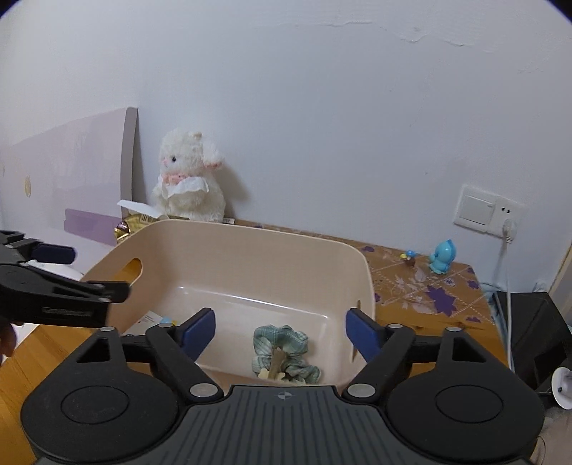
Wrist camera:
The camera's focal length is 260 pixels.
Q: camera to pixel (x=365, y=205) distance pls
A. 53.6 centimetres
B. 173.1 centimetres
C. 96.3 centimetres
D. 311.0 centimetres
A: A.
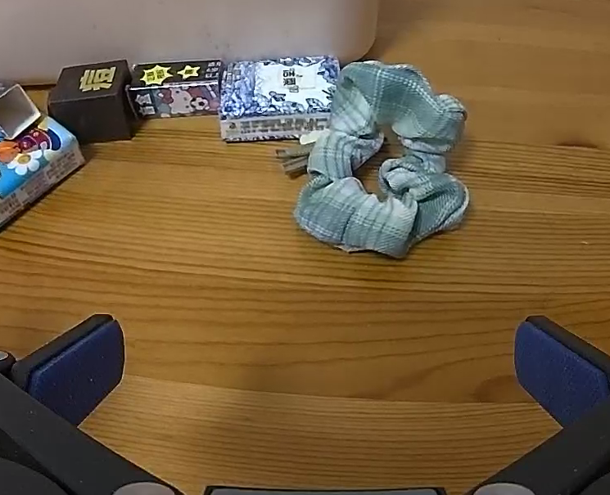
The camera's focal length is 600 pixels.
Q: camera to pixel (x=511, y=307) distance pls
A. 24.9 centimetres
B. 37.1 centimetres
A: A.
